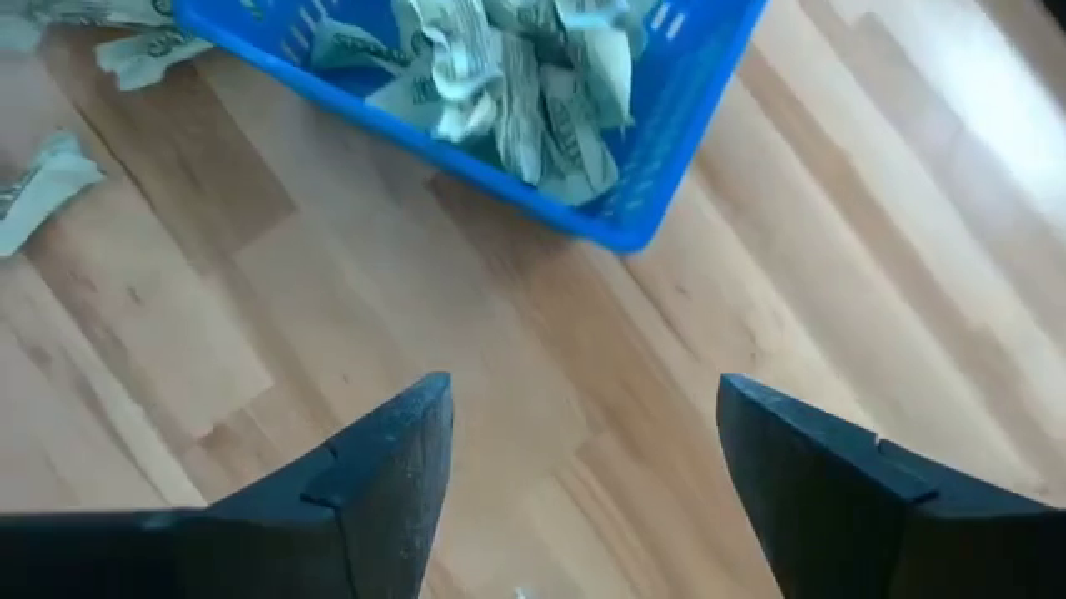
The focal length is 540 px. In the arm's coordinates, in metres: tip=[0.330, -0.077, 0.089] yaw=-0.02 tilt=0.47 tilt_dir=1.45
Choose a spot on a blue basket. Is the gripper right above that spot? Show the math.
Blue basket: at (697, 27)
Spot straight below the gripper: (556, 377)
Offset right in the picture ~ 0.050 m
Offset up in the picture ~ 0.129 m
Picture right, in the arm's axes = (cos(yaw), sin(yaw)) = (cos(-0.02), sin(-0.02)) = (1.000, -0.020)
Picture up, in the arm's axes = (-sin(yaw), cos(yaw)) = (0.020, 1.000)
Move = offset right * picture right + offset up * picture up = 0.050 * (1.000, -0.020) + 0.129 * (0.020, 1.000) = (0.053, 0.128) m
Target = tip + move = (0.330, -0.077) + (0.053, 0.128) = (0.383, 0.051) m
Length of the move = sqrt(0.053**2 + 0.128**2) = 0.139 m
Lined up (within 0.02 m)? 0.139 >= 0.02, so no
